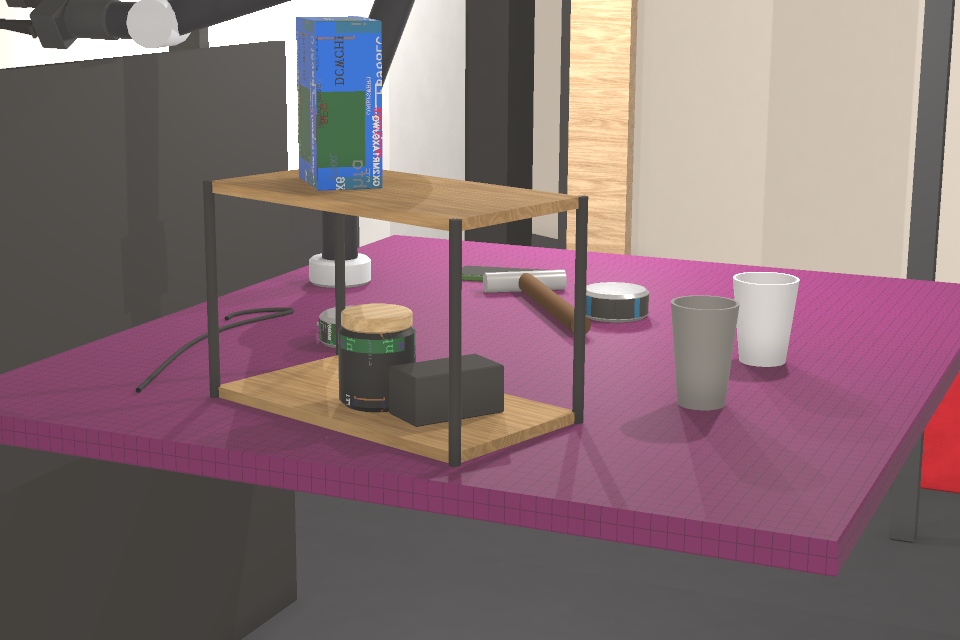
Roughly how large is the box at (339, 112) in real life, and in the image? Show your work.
Actual size ≈ 16.5 cm
Edges: (338, 16), (340, 189)
Size in the image = sqrt((340 - 338)^2 + (189 - 16)^2) = 173 px
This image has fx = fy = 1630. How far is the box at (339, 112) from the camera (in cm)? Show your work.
Distance from the camera = focal length * actual size / size in the image = 1630 * 16.5 / 173 = 155.5 cm
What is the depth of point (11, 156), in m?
2.047
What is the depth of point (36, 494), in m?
2.159
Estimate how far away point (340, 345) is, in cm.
159.3
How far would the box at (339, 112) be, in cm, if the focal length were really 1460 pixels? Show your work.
Distance from the camera = focal length * actual size / size in the image = 1460 * 16.5 / 173 = 139.2 cm
